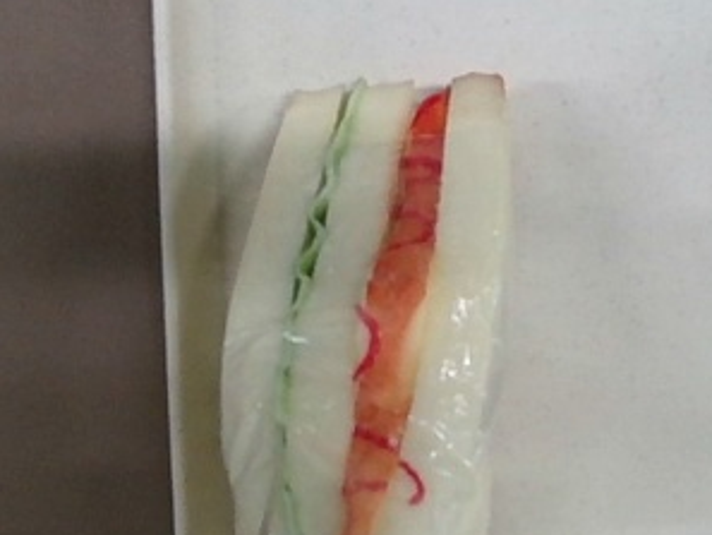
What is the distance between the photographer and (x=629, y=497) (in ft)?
0.748

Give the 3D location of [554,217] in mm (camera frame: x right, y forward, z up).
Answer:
(47, 215, 12)

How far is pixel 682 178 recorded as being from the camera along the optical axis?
0.211m

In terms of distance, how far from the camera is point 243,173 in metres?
0.218

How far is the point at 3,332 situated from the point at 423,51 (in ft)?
0.392

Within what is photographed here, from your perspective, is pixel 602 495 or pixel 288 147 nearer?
pixel 288 147

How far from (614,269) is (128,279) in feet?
0.378

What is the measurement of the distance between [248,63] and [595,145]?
0.082 m

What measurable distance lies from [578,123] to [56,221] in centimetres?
12.4

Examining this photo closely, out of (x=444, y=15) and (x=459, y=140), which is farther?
(x=444, y=15)

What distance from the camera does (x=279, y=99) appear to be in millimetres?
214

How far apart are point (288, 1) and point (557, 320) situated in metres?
0.097

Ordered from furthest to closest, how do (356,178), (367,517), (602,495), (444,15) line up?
(602,495) > (444,15) > (356,178) > (367,517)

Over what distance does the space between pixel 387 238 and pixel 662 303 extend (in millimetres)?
97

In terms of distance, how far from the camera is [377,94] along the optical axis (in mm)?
178

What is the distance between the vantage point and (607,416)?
22.4cm

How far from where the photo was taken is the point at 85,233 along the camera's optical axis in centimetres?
22.5

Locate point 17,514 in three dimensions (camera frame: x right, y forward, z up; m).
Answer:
(-0.082, 0.241, -0.061)

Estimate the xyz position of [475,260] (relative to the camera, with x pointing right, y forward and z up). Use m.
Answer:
(0.019, 0.148, 0.001)

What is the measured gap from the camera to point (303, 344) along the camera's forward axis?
0.469 ft

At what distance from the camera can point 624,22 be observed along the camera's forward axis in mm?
205

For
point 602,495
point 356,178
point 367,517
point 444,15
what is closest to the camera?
point 367,517
